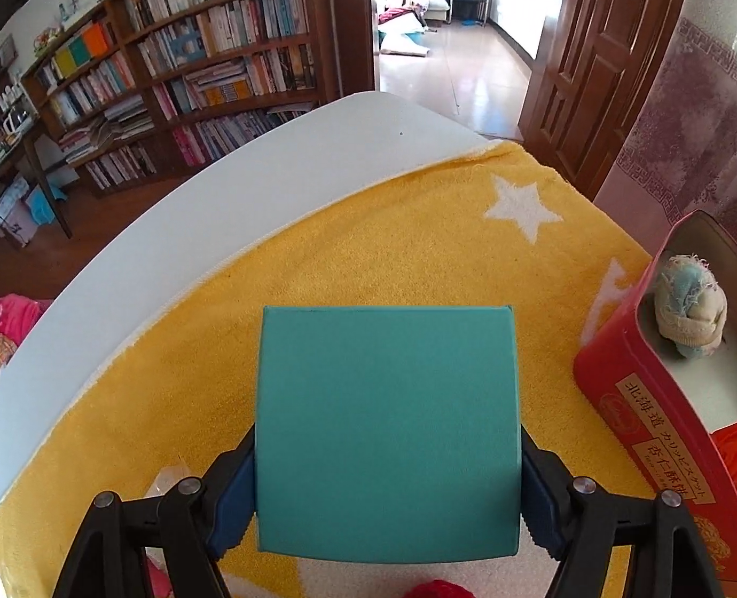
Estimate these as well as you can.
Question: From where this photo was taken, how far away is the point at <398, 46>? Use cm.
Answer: 211.6

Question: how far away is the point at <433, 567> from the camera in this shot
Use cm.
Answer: 11.7

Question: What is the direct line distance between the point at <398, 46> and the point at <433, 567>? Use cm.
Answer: 301.1

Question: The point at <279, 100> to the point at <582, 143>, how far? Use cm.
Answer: 112.7

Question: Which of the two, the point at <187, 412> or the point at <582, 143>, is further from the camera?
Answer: point at <582, 143>

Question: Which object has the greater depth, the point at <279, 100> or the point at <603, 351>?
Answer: point at <279, 100>

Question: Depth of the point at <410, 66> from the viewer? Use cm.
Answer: 199.8

